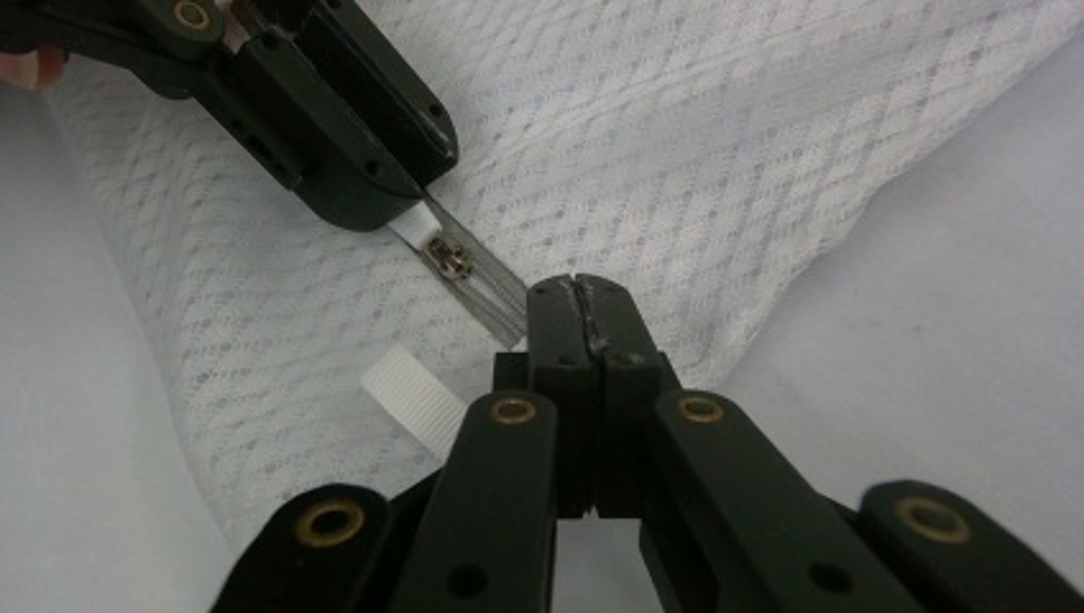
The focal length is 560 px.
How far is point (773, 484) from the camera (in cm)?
5.5
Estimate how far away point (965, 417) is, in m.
0.10
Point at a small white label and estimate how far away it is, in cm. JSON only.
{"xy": [410, 394], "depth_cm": 9.8}
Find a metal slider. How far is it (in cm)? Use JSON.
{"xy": [451, 259], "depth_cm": 12.4}
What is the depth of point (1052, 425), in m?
0.10
